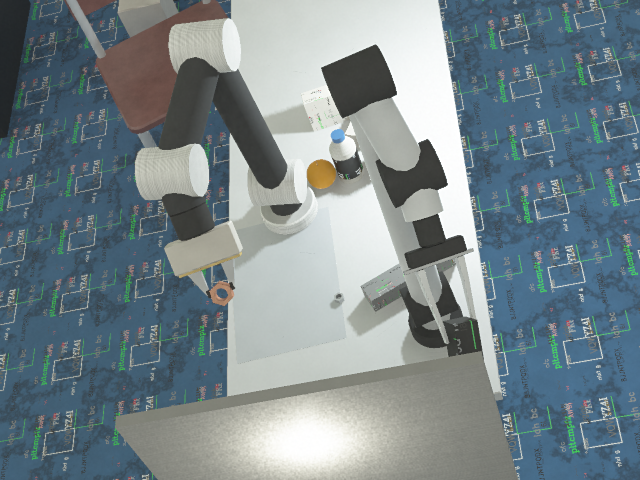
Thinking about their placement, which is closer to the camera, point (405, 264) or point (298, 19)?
point (405, 264)

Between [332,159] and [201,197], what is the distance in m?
0.519

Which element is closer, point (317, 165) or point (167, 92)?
point (317, 165)

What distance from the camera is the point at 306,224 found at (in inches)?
99.79

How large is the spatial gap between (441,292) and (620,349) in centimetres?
111.9

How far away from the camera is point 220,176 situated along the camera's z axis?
12.842 ft

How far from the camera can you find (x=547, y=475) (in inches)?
116.54

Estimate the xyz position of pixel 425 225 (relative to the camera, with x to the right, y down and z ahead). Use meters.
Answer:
(0.164, -0.023, 1.807)

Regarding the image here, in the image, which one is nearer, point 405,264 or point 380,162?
point 380,162

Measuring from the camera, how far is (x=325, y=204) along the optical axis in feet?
8.430

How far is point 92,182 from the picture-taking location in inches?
159.87

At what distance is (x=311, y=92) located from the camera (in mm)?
2662

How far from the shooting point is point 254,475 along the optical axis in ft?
6.192

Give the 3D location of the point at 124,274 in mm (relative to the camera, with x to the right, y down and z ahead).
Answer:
(-632, 111, 3758)

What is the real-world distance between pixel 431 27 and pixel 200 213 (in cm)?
99.8

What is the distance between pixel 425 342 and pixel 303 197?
1.471 feet

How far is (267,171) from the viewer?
2406 mm
